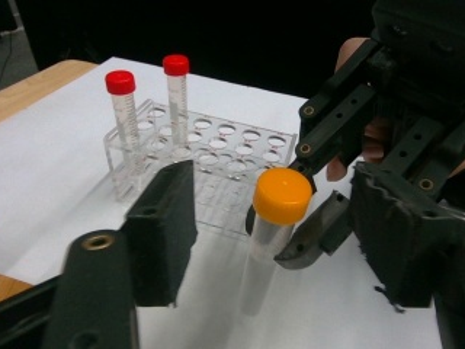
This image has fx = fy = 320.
A rangefinder aimed at the orange cap at (284,191) accidentally measured the red cap at (118,77) instead. Is the resulting reading for the orange cap at (284,191) too high or too low?
too high
Comparing closeness to the camera, which of these claims is accurate: the orange cap at (284,191) is nearer or the red cap at (118,77) is nearer?
the orange cap is nearer
If pixel rows were numbered from the bottom of the photo upward, which of the orange cap at (284,191) or the red cap at (118,77) would sit on a higher-numbered row?
the red cap
Wiping the photo from its left edge toward its right edge, which gets reached sooner, the orange cap at (284,191) or the red cap at (118,77)?
the red cap
Using only one horizontal arrow key, which one, left or right, walks a crosshair from the red cap at (118,77) onto the orange cap at (284,191)?
right
